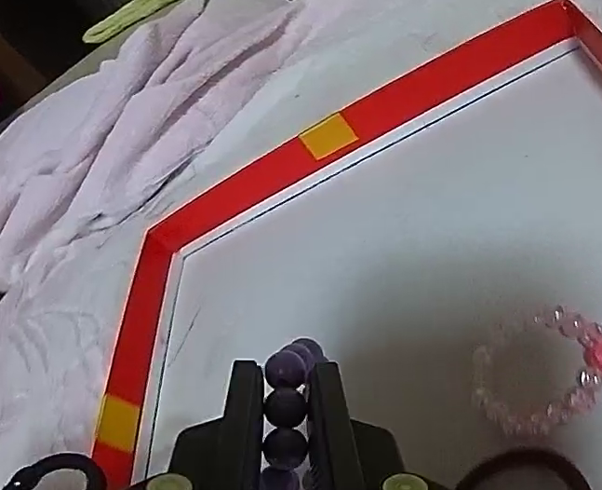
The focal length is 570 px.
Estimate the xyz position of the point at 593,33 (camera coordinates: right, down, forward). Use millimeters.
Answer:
(124, -88, 207)

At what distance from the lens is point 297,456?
11.6cm

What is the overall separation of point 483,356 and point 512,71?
0.14 m

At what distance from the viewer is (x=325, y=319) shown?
24.2cm

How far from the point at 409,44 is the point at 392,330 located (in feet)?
0.71

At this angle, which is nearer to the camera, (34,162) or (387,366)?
(387,366)

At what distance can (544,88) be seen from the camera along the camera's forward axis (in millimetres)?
236

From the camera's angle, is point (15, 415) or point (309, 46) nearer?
point (15, 415)

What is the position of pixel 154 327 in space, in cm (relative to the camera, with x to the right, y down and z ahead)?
(-8.0, 4.6, 30.7)

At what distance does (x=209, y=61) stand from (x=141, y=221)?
0.15m

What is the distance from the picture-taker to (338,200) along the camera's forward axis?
0.926 ft

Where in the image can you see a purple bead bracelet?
(287, 439)

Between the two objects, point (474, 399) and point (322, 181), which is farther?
point (322, 181)

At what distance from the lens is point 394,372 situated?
0.20m

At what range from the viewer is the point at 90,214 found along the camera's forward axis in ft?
1.67

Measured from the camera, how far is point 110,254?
443 mm

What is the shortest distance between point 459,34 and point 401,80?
9.3cm

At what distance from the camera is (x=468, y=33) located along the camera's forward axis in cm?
32.2

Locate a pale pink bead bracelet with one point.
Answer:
(546, 373)
